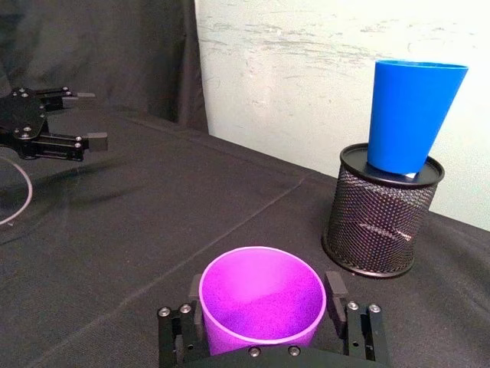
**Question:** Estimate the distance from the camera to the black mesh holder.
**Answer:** Approximately 24.5 cm.

